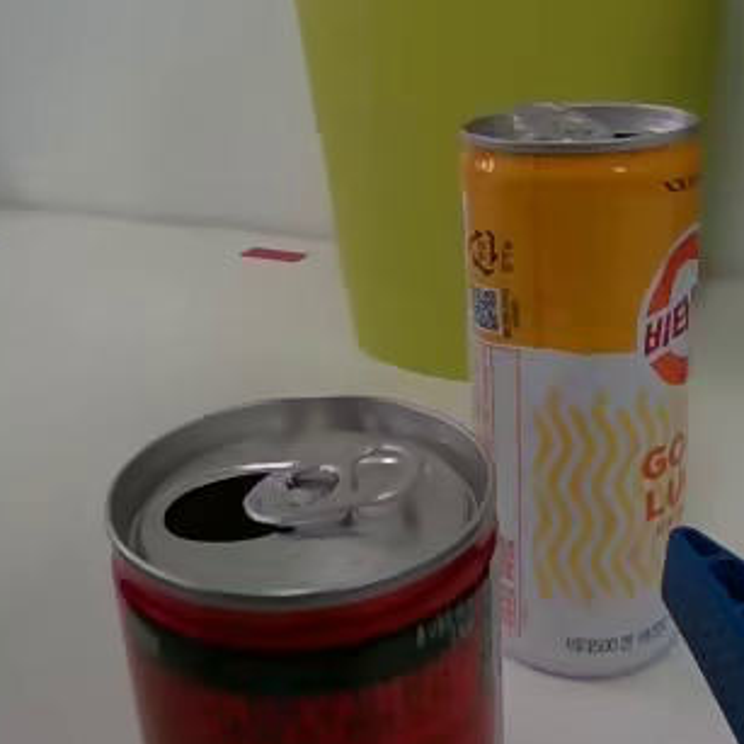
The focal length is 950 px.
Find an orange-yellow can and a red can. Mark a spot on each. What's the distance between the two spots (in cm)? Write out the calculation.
Orange-yellow can: at (582, 386), depth: about 20.4 cm
Red can: at (313, 723), depth: about 10.8 cm
Difference in the image plane: about 6.4 cm
Depth difference = 20.4 - 10.8 = 9.6 cm
Distance = sqrt(difference in the image plane^2 + depth difference^2) = sqrt(6.4^2 + 9.6^2) = 11.5 cm
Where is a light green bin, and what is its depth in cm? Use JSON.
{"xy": [512, 20], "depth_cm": 33.9}
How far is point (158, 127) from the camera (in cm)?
68.1
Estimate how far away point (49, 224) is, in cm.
73.2
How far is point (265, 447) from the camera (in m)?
0.141
